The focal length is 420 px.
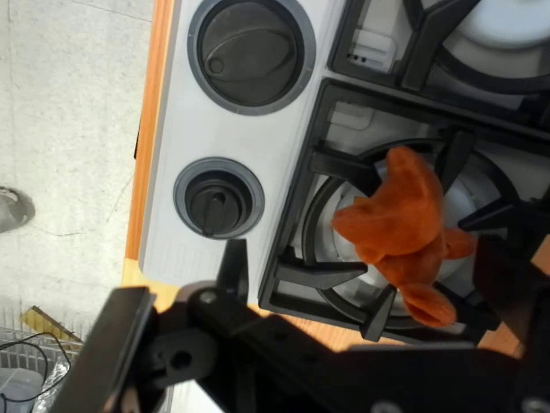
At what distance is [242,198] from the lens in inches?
8.52

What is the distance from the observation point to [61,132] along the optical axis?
2.752ft

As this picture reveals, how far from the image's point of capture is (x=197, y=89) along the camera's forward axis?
203mm

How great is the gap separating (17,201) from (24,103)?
202 millimetres

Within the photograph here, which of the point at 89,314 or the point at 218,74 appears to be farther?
the point at 89,314

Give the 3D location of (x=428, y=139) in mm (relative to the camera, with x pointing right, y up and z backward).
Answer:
(71, 31, -190)

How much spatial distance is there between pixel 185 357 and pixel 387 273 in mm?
95

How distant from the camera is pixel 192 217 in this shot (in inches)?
8.73

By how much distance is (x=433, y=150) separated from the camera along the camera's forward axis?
19.1 cm

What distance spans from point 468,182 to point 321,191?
7.2 cm

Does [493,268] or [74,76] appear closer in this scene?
[493,268]

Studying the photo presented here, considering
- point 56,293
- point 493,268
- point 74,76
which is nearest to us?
point 493,268

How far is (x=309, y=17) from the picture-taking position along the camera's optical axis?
186mm

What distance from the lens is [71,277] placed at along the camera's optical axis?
3.236 ft

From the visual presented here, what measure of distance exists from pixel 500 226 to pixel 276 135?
11.5 centimetres

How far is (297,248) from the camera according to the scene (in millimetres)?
234

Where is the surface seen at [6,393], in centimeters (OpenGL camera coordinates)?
(-54.0, -37.7, -87.1)

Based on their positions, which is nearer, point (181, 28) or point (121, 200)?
point (181, 28)

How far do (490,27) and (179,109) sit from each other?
145mm

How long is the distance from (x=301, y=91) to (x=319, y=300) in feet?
0.39

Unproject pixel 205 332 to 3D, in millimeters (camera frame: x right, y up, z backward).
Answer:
(-16, -30, -100)

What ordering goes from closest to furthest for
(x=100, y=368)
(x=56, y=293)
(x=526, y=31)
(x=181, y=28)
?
(x=100, y=368) → (x=526, y=31) → (x=181, y=28) → (x=56, y=293)

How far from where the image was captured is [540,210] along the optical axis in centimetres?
19.0
